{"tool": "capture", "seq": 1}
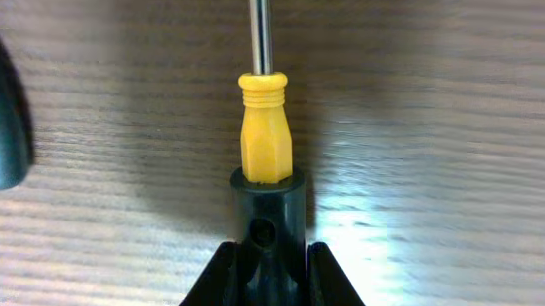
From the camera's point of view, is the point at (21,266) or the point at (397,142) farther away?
The point at (21,266)

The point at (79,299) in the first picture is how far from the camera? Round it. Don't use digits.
Twelve centimetres

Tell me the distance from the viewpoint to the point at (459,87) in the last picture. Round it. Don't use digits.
Nine centimetres

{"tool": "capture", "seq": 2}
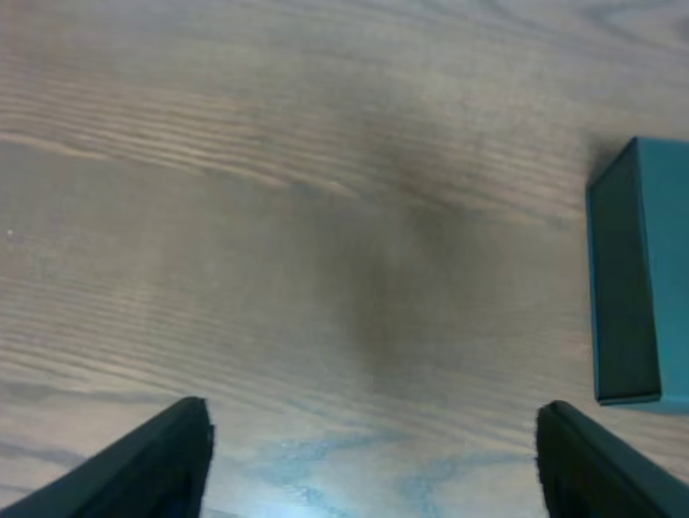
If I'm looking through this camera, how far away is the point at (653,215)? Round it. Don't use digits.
Twenty-nine centimetres

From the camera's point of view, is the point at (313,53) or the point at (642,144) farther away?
The point at (313,53)

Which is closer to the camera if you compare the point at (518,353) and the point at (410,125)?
The point at (518,353)

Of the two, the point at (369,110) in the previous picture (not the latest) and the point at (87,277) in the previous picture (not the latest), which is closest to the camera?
The point at (369,110) in the previous picture (not the latest)

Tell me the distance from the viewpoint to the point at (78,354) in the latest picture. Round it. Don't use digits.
Thirty-six centimetres

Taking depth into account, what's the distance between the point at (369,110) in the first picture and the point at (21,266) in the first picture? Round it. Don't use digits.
Thirteen centimetres

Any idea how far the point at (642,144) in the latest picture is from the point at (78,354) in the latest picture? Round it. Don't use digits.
Forty-four centimetres

